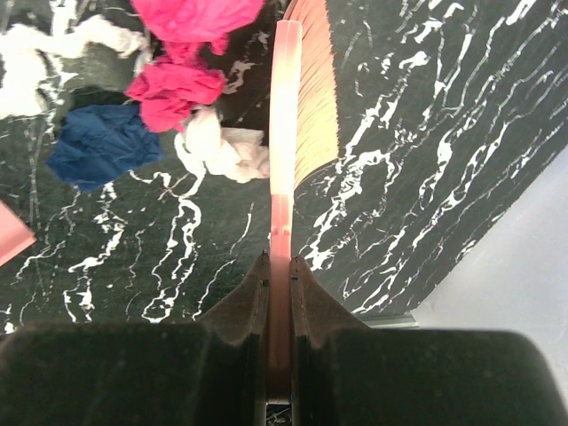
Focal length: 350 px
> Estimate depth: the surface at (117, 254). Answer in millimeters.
249 mm
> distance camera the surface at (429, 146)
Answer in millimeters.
299 mm
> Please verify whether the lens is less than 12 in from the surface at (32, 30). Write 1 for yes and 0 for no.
1
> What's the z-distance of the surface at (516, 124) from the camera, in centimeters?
32.3 cm
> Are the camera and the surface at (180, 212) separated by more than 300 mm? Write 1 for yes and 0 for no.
0
